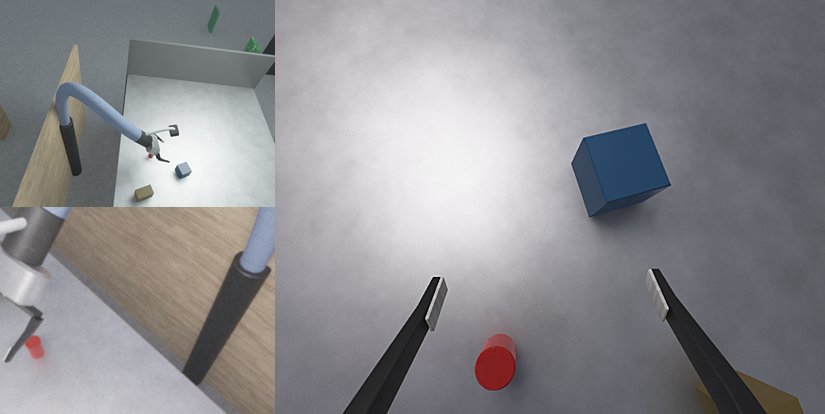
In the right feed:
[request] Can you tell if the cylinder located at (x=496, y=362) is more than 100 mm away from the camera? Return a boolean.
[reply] true
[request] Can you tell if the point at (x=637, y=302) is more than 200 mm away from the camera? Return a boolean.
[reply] true
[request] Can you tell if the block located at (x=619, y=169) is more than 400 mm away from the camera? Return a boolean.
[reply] false
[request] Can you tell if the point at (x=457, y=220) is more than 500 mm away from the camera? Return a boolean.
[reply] false
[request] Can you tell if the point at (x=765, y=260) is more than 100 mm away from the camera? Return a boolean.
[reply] true
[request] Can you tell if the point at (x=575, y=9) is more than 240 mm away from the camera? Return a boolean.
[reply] true
